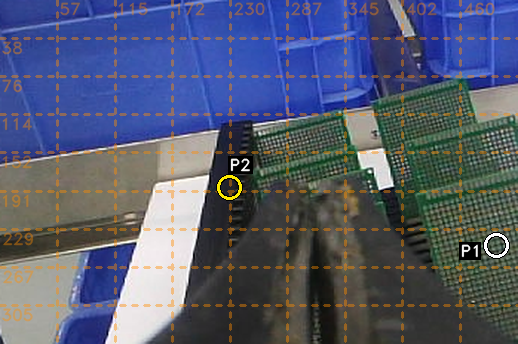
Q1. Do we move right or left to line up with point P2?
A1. left

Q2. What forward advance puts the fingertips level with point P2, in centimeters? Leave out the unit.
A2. 25.7

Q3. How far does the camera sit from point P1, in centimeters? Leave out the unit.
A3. 33.5

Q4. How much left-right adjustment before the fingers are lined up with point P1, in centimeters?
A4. right: 8.8

